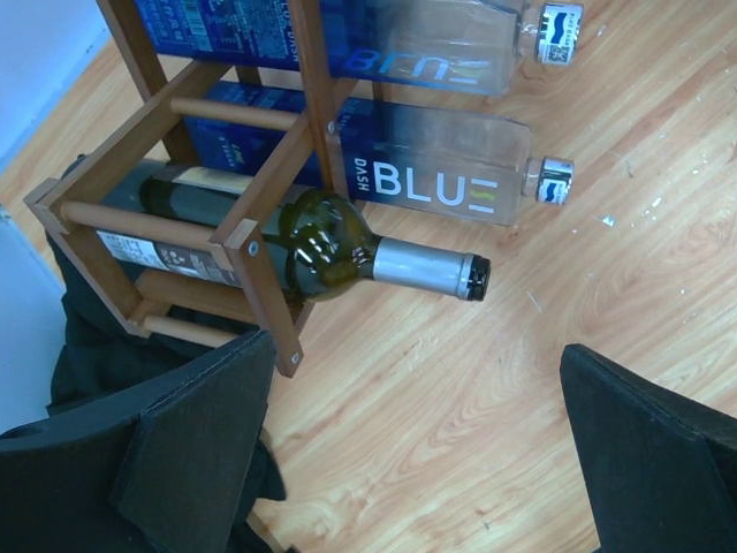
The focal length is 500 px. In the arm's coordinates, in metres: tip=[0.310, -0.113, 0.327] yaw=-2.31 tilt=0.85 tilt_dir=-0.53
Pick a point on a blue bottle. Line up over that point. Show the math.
Blue bottle: at (450, 45)
Going straight down, the gripper lands at: (477, 301)
Gap right in the image ≈ -0.018 m
Gap up in the image ≈ 0.149 m
Image right, in the arm's axes = (cos(yaw), sin(yaw)) = (cos(-2.31), sin(-2.31)) = (-0.674, -0.739)
Image up, in the arm's axes = (-sin(yaw), cos(yaw)) = (0.739, -0.674)
Move = gap right * image right + gap up * image up = -0.018 * (-0.674, -0.739) + 0.149 * (0.739, -0.674) = (0.122, -0.087) m
Target = tip + move = (0.310, -0.113) + (0.122, -0.087) = (0.432, -0.200) m
Length of the move = sqrt(0.122^2 + (-0.087)^2) = 0.150 m
Lined up before moving (within 0.02 m)? 0.150 >= 0.02, so no
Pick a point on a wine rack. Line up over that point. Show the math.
Wine rack: at (65, 198)
Going straight down, the gripper lands at: (477, 301)
Gap right in the image ≈ -0.212 m
Gap up in the image ≈ 0.054 m
Image right, in the arm's axes = (cos(yaw), sin(yaw)) = (cos(-2.31), sin(-2.31)) = (-0.674, -0.739)
Image up, in the arm's axes = (-sin(yaw), cos(yaw)) = (0.739, -0.674)
Move = gap right * image right + gap up * image up = -0.212 * (-0.674, -0.739) + 0.054 * (0.739, -0.674) = (0.183, 0.120) m
Target = tip + move = (0.310, -0.113) + (0.183, 0.120) = (0.493, 0.007) m
Length of the move = sqrt(0.183^2 + 0.120^2) = 0.219 m
Lined up before moving (within 0.02 m)? 0.219 >= 0.02, so no
